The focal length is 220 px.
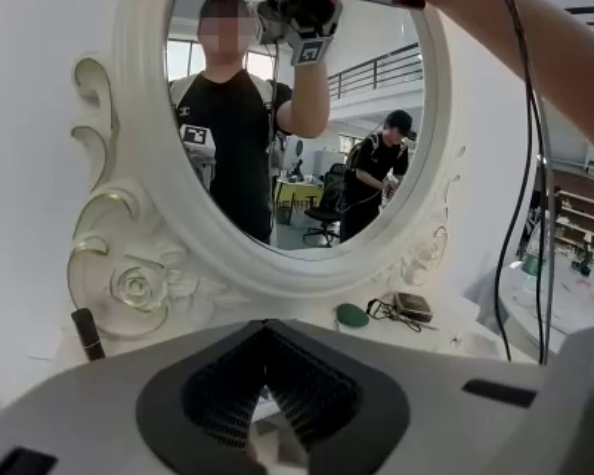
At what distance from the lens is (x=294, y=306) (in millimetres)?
333

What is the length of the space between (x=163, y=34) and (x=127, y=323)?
0.314 metres

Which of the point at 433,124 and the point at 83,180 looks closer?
the point at 83,180

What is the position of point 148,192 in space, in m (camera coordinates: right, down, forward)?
(-0.139, -0.041, 0.179)

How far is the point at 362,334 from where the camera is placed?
340 mm

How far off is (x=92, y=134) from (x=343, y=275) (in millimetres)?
353

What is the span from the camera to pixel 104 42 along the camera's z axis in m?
0.106

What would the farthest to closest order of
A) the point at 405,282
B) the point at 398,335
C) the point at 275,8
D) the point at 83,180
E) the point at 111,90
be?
the point at 405,282, the point at 398,335, the point at 275,8, the point at 83,180, the point at 111,90

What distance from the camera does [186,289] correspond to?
0.788 feet

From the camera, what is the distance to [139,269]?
0.195 metres

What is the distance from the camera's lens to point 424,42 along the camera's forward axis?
0.315 m

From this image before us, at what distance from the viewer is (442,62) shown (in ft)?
1.031

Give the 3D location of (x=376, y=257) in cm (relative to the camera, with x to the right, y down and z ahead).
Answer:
(12.9, 3.3, 36.3)

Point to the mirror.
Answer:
(136, 121)

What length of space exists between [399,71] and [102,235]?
501.2 cm

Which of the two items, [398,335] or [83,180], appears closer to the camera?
[83,180]

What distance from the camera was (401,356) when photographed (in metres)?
0.075

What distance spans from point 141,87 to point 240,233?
7.16 inches
